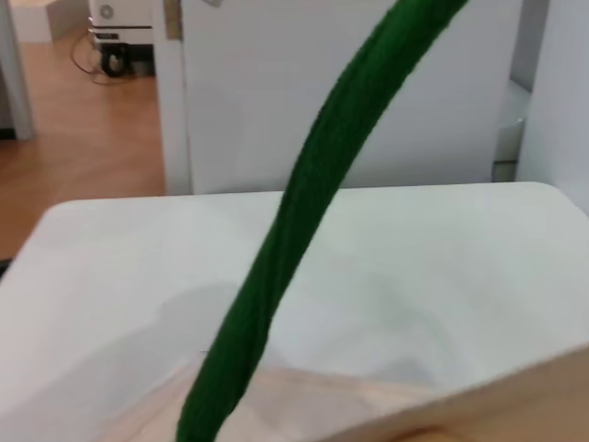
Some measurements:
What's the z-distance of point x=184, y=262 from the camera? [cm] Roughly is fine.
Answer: 56 cm.
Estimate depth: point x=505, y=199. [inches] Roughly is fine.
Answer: 26 in.
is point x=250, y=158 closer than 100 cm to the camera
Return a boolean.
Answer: True
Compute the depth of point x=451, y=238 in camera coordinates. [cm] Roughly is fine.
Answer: 59 cm.
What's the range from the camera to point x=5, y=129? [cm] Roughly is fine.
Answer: 258 cm.
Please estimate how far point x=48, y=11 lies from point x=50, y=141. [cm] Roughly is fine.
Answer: 140 cm.
